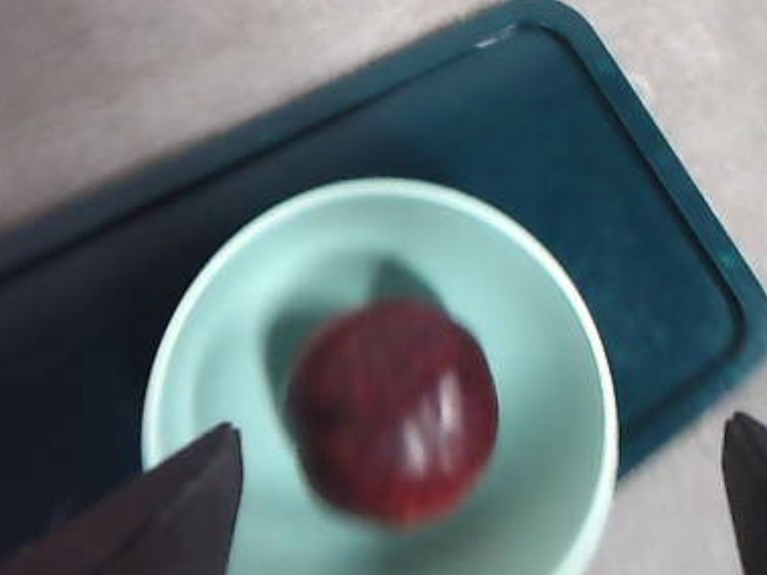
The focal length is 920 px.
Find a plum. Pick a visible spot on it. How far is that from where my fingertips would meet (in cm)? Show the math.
Where the fingertips would meet: pixel (494, 444), depth ≈ 12.3 cm
Plum: pixel (393, 412), depth ≈ 23.7 cm
Ahead = object depth - fingertip depth = 23.7 - 12.3 = 11.4 cm
Right of the fingertips ≈ -2.5 cm
Down from the fingertips ≈ 1.9 cm
Straight-line distance = √(ahead² + right² + down²) = √(11.4² + (-2.5)² + 1.9²) = 11.8 cm
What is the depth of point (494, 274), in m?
0.270
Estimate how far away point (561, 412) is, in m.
0.260
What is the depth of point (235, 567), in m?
0.233
